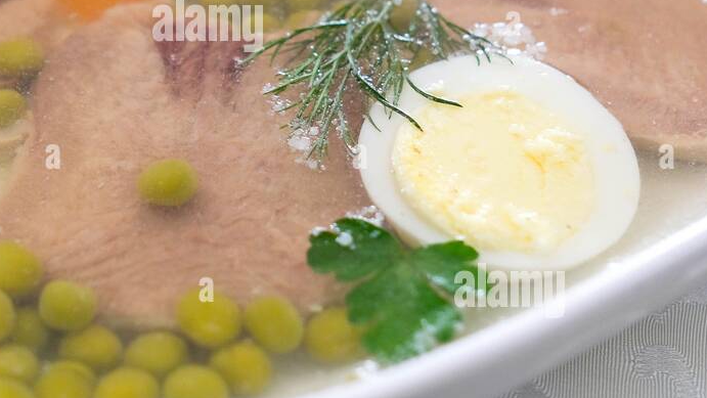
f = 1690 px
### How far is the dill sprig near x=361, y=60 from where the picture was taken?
0.266 meters.

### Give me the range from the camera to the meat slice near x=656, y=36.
0.275 meters.

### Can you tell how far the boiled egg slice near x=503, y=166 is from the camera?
0.246 meters.

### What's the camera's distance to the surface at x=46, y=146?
0.260 meters.

